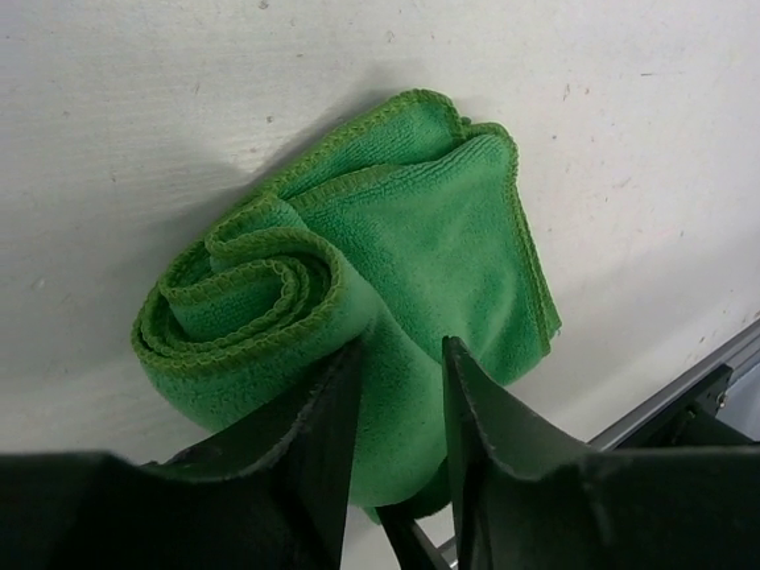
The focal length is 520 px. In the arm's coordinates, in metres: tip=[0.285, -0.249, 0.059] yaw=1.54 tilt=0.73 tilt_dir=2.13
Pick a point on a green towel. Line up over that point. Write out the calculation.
Green towel: at (388, 239)
Going straight down, the gripper lands at: (391, 332)
Error right in the picture ~ 0.015 m
Error up in the picture ~ 0.017 m
Picture right, in the arm's axes = (cos(yaw), sin(yaw)) = (cos(1.54), sin(1.54)) = (0.031, 1.000)
Picture up, in the arm's axes = (-sin(yaw), cos(yaw)) = (-1.000, 0.031)
Move = error right * picture right + error up * picture up = 0.015 * (0.031, 1.000) + 0.017 * (-1.000, 0.031) = (-0.017, 0.016) m
Target = tip + move = (0.285, -0.249) + (-0.017, 0.016) = (0.268, -0.233) m
Length of the move = sqrt((-0.017)**2 + 0.016**2) = 0.023 m
Lined up to begin with (within 0.02 m)? 0.023 >= 0.02, so no
